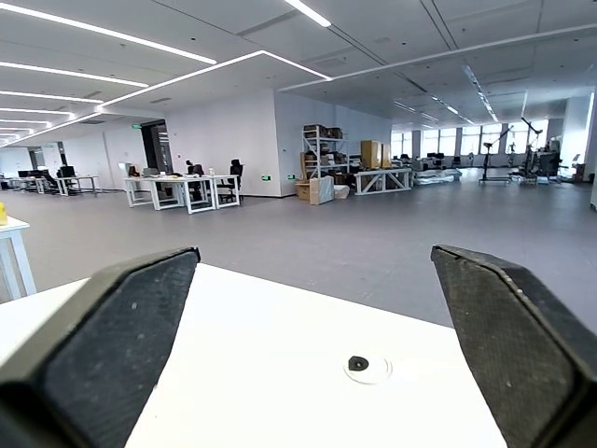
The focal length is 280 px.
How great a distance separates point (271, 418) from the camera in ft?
0.918

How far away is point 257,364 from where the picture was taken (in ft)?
1.155

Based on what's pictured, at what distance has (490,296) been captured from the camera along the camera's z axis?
2.74 inches

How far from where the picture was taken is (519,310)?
0.201ft

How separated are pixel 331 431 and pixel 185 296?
0.249 meters

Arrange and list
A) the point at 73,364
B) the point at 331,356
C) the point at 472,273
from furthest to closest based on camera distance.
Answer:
1. the point at 331,356
2. the point at 472,273
3. the point at 73,364

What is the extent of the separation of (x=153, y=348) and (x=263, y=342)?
33.9 cm

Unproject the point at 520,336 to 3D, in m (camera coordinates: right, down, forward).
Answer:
(0.045, 0.021, 0.061)

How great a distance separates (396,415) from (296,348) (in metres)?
0.145

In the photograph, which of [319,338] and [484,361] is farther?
[319,338]

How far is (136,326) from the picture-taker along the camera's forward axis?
0.227ft

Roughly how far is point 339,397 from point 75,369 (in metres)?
0.300

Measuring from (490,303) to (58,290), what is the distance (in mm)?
763

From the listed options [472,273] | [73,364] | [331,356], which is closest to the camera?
[73,364]

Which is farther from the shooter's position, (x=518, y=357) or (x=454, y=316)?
(x=454, y=316)

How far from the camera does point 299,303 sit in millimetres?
494

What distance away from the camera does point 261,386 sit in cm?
31.7

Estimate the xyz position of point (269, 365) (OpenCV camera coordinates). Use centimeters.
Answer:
(-5.1, 15.7, 35.0)

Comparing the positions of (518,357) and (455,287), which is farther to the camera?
(455,287)

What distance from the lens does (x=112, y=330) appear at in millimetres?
62

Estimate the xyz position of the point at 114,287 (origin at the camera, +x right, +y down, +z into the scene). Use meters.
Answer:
(-0.044, 0.011, 0.064)

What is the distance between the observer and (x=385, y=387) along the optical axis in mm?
315

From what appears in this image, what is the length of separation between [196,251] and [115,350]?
0.044m
